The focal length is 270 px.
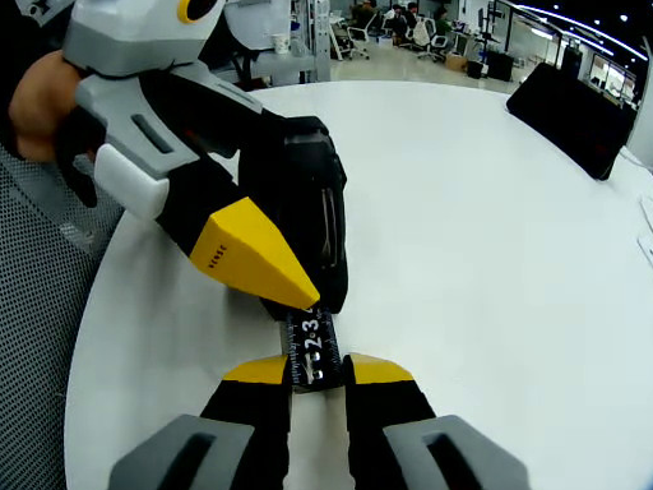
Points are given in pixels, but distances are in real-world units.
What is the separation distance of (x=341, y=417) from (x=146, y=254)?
17.1cm

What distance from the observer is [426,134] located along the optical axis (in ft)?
0.910

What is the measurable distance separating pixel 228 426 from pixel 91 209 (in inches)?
9.57

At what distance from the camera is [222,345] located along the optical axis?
0.130 m

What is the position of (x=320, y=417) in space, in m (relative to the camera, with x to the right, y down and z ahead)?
(-0.001, 0.080, 0.107)

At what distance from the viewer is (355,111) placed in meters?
0.319

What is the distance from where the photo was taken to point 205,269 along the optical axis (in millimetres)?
97

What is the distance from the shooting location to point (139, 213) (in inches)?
3.28

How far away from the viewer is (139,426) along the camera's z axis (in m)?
0.093

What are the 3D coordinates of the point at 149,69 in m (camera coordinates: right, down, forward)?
(-0.086, -0.086, 0.091)

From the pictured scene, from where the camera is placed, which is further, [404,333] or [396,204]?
[396,204]

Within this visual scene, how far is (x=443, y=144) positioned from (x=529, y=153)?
0.454 ft

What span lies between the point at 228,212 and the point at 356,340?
0.088 m

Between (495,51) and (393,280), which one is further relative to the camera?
(495,51)

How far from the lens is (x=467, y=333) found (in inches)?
5.12

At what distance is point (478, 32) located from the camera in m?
3.188

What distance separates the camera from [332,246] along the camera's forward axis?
11.0 centimetres

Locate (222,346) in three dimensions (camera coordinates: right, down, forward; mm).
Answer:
(-54, 55, 130)

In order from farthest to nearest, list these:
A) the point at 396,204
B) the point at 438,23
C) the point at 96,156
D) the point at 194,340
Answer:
1. the point at 438,23
2. the point at 396,204
3. the point at 194,340
4. the point at 96,156

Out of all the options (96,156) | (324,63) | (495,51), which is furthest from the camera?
(495,51)

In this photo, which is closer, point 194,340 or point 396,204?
point 194,340

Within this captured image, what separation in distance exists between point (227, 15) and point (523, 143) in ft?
3.665

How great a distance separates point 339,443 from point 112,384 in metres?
0.130
